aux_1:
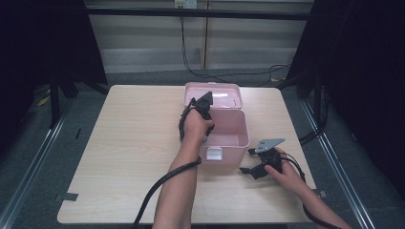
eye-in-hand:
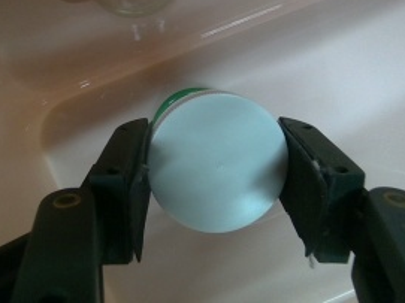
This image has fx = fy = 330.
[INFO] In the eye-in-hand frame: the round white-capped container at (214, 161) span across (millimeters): 40
